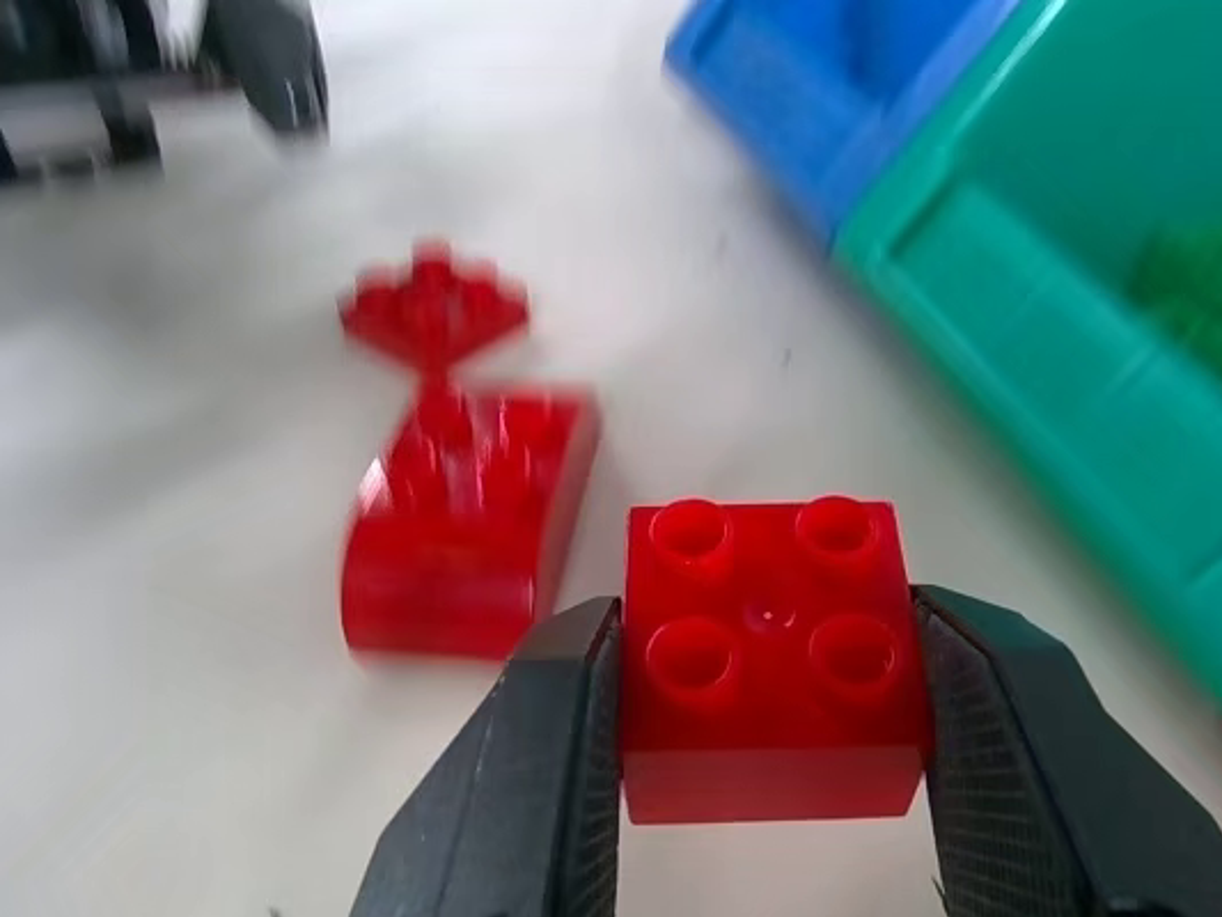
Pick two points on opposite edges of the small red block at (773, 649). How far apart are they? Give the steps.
Real span ≈ 3.5 cm
Opposite edges: (770, 503), (778, 819)
Apparent span = √((778 - 770)² + (819 - 503)²) = 316 px
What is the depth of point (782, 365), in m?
0.22
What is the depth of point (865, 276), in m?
0.18
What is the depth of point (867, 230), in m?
0.18
